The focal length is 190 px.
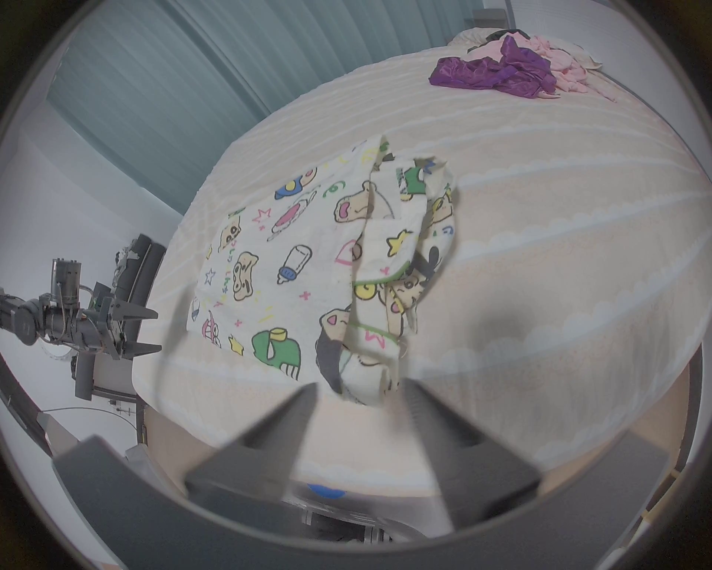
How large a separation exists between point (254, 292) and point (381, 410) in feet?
0.450

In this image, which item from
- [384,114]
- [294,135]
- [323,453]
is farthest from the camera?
[294,135]

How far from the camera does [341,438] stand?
113mm

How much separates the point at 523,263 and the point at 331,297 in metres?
0.139

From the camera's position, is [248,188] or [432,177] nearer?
[432,177]

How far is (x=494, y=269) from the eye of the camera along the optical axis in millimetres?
118

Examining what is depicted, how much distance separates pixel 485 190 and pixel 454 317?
123mm

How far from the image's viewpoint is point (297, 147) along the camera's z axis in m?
0.351

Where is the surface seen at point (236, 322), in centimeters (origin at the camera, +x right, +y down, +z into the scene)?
(-10.8, 3.3, 15.6)

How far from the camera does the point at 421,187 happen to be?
122mm

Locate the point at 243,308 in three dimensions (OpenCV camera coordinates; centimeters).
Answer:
(-10.2, 2.1, 15.9)

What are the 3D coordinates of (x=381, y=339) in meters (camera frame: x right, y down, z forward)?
(0.016, 0.033, 0.114)

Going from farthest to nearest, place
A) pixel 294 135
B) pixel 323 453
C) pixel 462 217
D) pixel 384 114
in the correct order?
1. pixel 294 135
2. pixel 384 114
3. pixel 462 217
4. pixel 323 453

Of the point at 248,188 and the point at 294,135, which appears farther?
the point at 294,135

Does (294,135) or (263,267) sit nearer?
(263,267)

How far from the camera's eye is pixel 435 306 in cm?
12.6

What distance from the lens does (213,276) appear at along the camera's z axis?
199mm

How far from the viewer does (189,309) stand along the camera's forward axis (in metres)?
0.216

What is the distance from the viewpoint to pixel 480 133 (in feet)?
0.566

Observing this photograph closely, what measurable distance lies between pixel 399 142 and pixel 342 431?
1.045 feet

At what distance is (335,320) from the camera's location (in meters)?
0.118

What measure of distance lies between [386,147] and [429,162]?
0.045 meters
